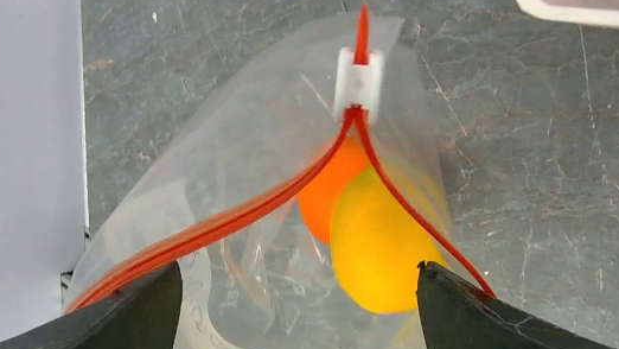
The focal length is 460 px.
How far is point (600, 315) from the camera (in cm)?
27.1
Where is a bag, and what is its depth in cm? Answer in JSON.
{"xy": [294, 264], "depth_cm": 41.0}
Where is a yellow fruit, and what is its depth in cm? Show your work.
Position in the image: (378, 243)
Opposite edges: (339, 281), (412, 219)
Apparent size = √((412 - 339)² + (281 - 219)²) = 96 px
Real size ≈ 4.6 cm
Depth = focal length × real size / apparent size = 460 × 4.6 / 96 = 22.0 cm
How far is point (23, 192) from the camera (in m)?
0.624
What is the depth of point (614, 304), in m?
0.265
